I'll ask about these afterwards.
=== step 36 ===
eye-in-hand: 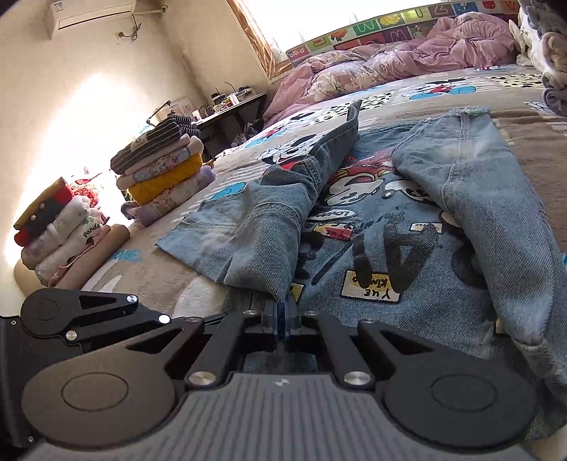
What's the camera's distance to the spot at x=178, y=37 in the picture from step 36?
The spot at x=178, y=37 in the picture from step 36 sits about 176.9 cm away.
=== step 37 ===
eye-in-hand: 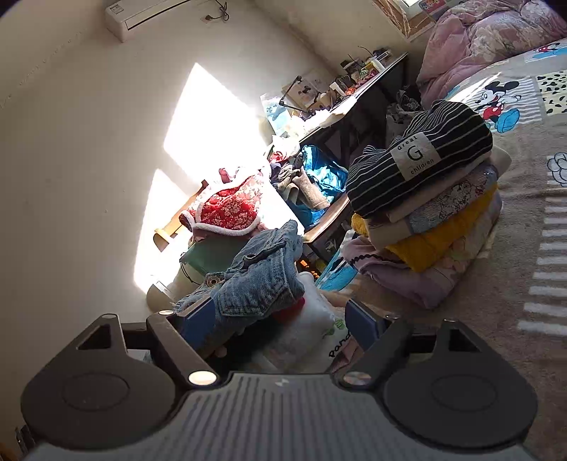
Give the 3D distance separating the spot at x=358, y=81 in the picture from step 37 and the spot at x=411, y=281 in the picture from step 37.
Roughly 153.1 cm.
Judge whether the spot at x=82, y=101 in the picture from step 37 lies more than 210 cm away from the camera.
no
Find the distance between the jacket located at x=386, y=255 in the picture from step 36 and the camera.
It's about 14.1 cm away.
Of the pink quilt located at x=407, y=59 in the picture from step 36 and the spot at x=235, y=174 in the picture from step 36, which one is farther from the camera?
That would be the pink quilt located at x=407, y=59 in the picture from step 36.
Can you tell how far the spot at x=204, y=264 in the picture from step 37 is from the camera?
It's 97.7 cm away.
